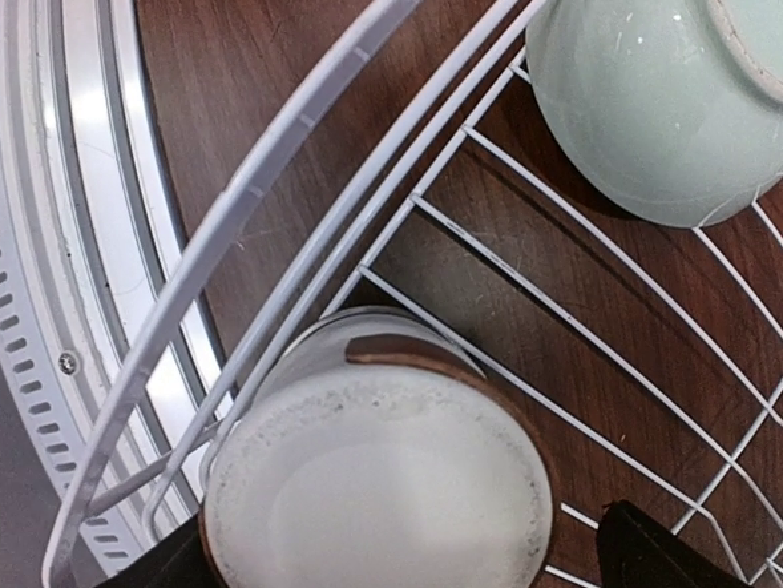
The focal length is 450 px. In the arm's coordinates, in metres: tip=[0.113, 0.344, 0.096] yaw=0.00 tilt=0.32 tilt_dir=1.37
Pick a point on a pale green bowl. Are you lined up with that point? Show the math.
Pale green bowl: pixel (678, 88)
Spot straight below the gripper: (419, 536)
Gap right in the picture ≈ 0.075 m
Gap up in the picture ≈ 0.108 m
Picture right, in the arm's axes = (cos(yaw), sin(yaw)) = (cos(0.00), sin(0.00)) = (1.000, 0.000)
Picture up, in the arm's axes = (-sin(yaw), cos(yaw)) = (0.000, 1.000)
Move = gap right × picture right + gap up × picture up = 0.075 × (1.000, 0.000) + 0.108 × (0.000, 1.000) = (0.075, 0.108) m
Goal = tip + move = (0.113, 0.344) + (0.075, 0.108) = (0.188, 0.452) m
Distance to move = √(0.075² + 0.108²) = 0.131 m
Lined up (within 0.02 m)? 0.131 ≥ 0.02, so no
